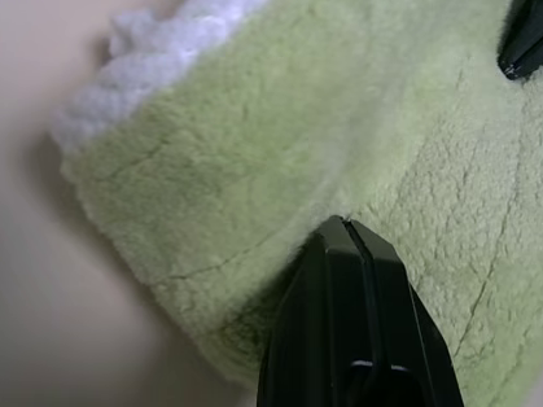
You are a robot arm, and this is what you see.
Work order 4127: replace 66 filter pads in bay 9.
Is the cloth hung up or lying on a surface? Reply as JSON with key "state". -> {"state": "lying on a surface"}
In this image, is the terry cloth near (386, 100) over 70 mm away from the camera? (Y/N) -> Y
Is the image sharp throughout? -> No, it is rather soft, with blurry areas such as the upper left.
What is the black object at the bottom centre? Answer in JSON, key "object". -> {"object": "gripper finger"}
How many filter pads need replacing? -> 66 filter pads
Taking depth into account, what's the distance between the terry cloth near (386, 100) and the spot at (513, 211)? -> 49 mm
